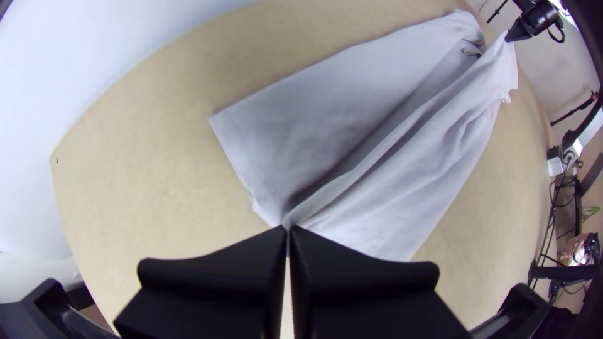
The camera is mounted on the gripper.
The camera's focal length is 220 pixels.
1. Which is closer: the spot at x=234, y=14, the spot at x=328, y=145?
the spot at x=328, y=145
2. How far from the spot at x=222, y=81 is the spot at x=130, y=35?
160 millimetres
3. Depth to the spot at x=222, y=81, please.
224 millimetres
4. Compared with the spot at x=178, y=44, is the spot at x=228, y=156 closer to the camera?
yes
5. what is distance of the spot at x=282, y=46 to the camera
241 millimetres
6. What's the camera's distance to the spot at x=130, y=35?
187 millimetres
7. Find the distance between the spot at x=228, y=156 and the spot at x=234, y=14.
227 millimetres
